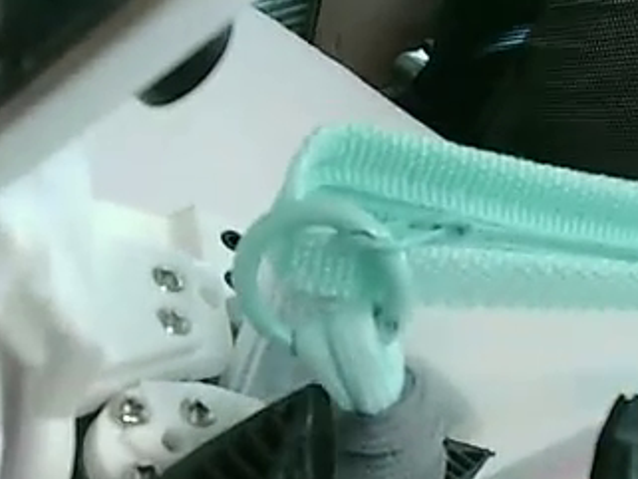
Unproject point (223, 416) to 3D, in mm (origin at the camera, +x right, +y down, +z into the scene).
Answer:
(-15, 27, 139)

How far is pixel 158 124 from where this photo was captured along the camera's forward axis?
1.519 ft

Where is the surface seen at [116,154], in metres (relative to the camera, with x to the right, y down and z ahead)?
(-0.095, -0.040, 0.438)

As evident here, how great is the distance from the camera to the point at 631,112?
2.280ft

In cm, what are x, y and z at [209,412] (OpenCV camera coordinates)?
(-1.7, 2.7, 13.8)

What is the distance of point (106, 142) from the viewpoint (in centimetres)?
44.3

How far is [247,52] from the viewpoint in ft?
1.758

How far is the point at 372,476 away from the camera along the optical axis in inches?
5.17

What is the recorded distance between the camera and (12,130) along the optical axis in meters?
0.089

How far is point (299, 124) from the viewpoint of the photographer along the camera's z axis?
19.64 inches

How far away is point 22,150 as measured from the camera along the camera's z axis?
9.1 cm

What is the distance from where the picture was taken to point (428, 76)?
0.851m
